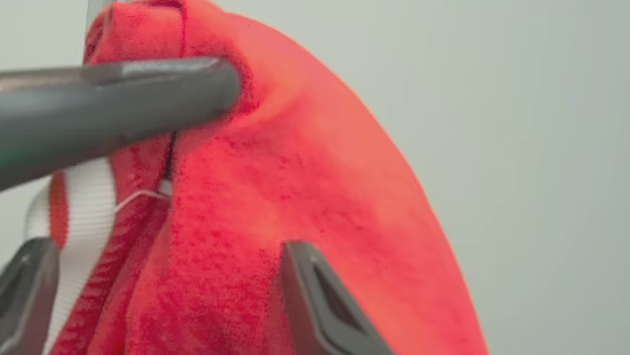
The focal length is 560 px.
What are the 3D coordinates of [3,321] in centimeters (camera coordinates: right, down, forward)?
(-4.8, 2.3, 7.8)

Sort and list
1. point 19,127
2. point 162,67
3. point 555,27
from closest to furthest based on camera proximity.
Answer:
point 19,127 < point 162,67 < point 555,27

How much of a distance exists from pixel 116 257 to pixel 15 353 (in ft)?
0.167

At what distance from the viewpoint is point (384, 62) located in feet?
2.096

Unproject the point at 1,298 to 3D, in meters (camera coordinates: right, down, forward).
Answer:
(-0.050, 0.020, 0.082)

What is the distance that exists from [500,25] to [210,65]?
1.712 ft

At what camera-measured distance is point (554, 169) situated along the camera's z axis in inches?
23.72

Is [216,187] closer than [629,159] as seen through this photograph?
Yes

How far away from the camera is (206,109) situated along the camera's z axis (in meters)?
0.118

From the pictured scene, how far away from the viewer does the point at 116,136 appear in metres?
0.104

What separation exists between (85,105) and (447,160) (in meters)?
0.566

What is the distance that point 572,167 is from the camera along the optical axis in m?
0.597

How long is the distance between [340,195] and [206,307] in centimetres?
3.8

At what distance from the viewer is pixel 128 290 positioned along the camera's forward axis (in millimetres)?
125

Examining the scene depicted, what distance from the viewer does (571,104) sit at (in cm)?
58.7

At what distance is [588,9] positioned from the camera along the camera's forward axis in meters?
0.567

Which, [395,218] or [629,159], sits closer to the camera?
[395,218]

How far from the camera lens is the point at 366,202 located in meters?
0.129

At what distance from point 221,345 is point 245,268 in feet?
0.057

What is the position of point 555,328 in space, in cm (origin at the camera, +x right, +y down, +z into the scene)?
(22.9, 15.0, 62.7)

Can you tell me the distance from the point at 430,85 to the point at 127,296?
1.770ft

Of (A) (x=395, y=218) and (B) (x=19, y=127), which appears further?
(A) (x=395, y=218)

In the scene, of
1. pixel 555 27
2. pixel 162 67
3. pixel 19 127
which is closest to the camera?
pixel 19 127
